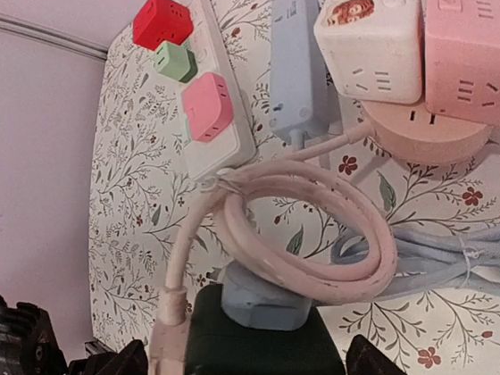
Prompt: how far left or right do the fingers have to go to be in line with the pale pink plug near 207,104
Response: 3.5 centimetres left

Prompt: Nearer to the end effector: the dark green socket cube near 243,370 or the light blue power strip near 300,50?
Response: The dark green socket cube

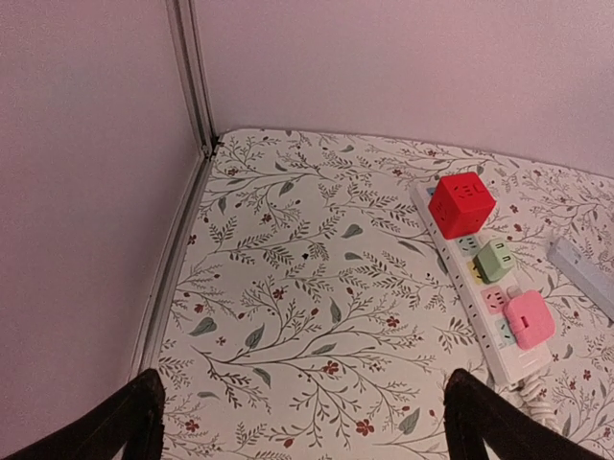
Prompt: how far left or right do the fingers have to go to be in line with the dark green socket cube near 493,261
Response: 22.0 centimetres right

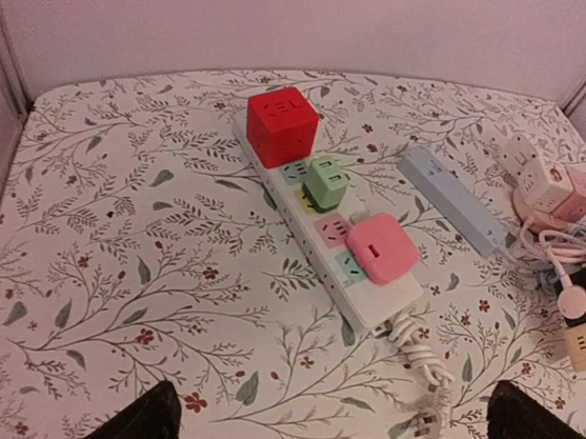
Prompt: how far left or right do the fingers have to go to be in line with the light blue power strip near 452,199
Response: 15.3 centimetres right

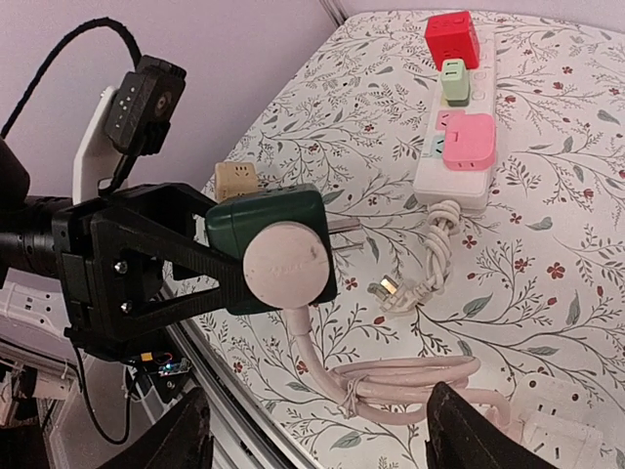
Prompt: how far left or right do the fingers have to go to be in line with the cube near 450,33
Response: 16.8 centimetres right

